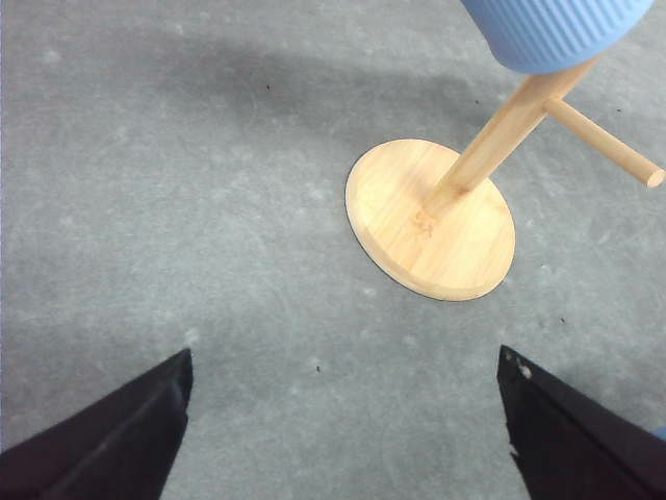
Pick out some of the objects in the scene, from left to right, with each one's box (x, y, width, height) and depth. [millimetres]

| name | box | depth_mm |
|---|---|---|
| wooden mug holder | [345, 56, 321, 245] | 381 |
| blue cup | [462, 0, 192, 74] | 211 |

